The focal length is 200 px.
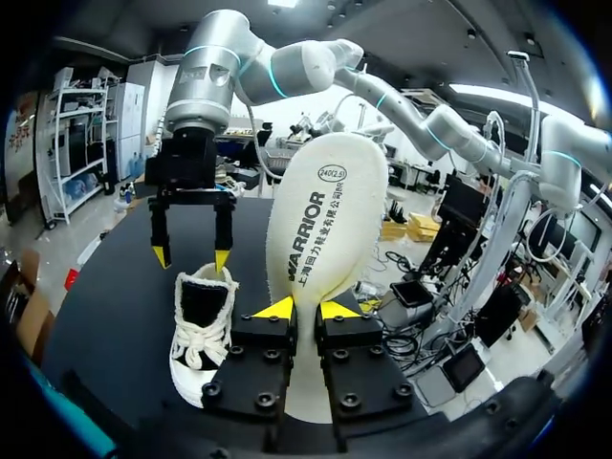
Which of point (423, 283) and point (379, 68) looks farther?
point (379, 68)

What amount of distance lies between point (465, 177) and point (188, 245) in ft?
24.962

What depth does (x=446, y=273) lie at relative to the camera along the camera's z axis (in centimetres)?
175.8

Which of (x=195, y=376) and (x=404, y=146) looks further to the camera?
(x=404, y=146)

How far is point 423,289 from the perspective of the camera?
1.073 m

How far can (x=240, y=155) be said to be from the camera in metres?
3.760

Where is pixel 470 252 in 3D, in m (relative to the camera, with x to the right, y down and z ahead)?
(0.859, 0.149, 0.803)

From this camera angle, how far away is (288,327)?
77 mm

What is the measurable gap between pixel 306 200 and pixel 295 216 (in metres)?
0.011

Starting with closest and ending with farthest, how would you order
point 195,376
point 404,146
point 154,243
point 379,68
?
1. point 195,376
2. point 154,243
3. point 379,68
4. point 404,146

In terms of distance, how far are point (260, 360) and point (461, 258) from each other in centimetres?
210.9

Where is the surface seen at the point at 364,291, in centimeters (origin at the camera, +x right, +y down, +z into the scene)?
(45.1, 52.7, 149.9)

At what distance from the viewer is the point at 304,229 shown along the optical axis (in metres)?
0.114

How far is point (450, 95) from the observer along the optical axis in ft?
10.130

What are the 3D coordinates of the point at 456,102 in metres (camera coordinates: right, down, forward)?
(3.567, -2.929, 3.184)

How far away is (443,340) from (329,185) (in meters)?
1.214

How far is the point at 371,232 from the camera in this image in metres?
0.105

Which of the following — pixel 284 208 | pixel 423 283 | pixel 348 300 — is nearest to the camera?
pixel 284 208

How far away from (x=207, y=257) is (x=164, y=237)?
8.13 inches

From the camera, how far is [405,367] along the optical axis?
79.7cm

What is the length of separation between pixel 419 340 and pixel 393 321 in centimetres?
21.8

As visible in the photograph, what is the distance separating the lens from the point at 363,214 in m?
0.106

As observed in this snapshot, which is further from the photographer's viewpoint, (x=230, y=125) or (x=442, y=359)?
(x=230, y=125)
